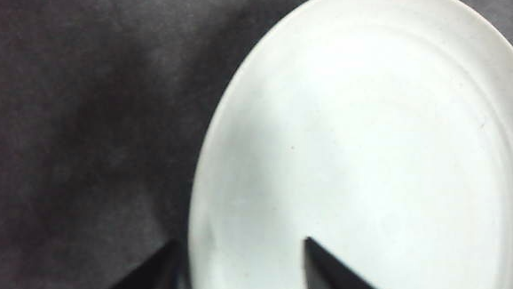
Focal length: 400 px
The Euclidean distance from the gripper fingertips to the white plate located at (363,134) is 10 centimeters.
